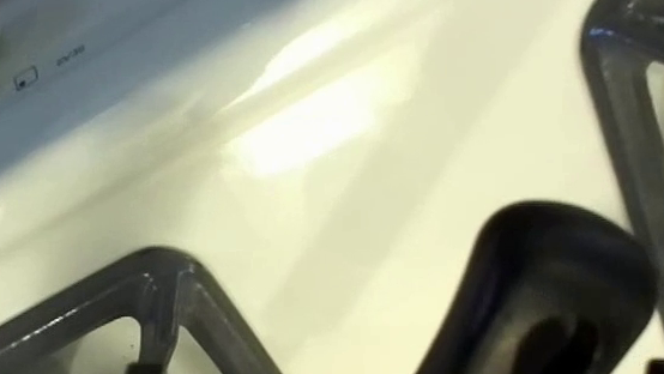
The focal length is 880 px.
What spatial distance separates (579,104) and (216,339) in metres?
0.146

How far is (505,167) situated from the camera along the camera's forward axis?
1.012 feet

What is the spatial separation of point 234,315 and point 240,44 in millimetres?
97

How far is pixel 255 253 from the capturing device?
29.9 centimetres

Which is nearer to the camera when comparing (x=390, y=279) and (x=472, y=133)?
(x=472, y=133)

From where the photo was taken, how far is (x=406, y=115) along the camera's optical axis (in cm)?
28.9

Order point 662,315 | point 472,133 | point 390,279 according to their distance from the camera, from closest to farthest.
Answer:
point 472,133 → point 390,279 → point 662,315

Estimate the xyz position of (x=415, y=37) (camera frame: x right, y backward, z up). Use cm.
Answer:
(2.4, -27.8, 4.5)

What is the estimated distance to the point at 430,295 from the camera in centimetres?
32.7

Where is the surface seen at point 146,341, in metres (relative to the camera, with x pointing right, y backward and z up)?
(-0.062, -0.285, -0.051)

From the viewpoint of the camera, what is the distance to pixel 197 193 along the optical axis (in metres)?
0.282

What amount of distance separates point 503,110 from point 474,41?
0.027m

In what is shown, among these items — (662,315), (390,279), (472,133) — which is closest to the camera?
(472,133)

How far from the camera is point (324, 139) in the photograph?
28.6cm

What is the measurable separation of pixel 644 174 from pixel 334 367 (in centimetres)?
12.9

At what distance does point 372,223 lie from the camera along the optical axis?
1.003ft

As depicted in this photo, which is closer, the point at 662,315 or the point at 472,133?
the point at 472,133

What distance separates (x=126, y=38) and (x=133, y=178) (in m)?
0.047

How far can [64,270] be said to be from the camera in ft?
0.929

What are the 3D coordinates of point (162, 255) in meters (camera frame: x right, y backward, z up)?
(-0.057, -0.288, -0.023)

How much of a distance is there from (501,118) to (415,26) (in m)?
0.046

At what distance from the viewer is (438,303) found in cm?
33.0
